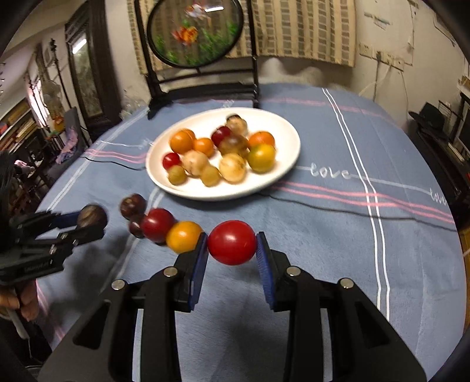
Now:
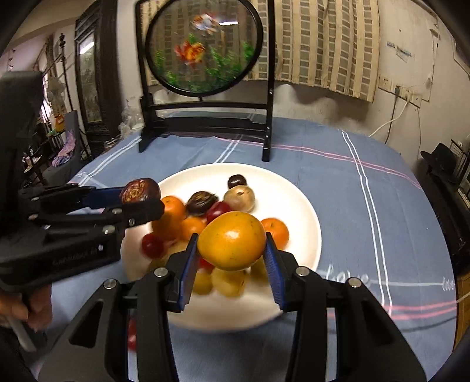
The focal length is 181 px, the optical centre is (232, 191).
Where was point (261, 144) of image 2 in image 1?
[252, 100]
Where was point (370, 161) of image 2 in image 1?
[346, 105]
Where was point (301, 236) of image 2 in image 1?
[285, 143]
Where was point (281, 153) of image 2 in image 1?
[268, 104]
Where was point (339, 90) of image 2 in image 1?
[321, 58]
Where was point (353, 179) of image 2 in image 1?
[330, 116]
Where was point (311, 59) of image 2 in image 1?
[293, 33]
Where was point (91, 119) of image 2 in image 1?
[91, 112]
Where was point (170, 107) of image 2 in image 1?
[172, 81]
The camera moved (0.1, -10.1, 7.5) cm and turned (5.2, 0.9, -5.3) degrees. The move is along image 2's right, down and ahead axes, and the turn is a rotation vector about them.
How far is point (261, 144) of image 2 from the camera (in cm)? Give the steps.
Match in image 1: (252, 100)
Lens distortion: too large to triangulate
Depth ~ 44.1 cm
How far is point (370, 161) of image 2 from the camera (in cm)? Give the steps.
Match in image 1: (346, 105)
Lens distortion: too large to triangulate
Depth ~ 34.2 cm
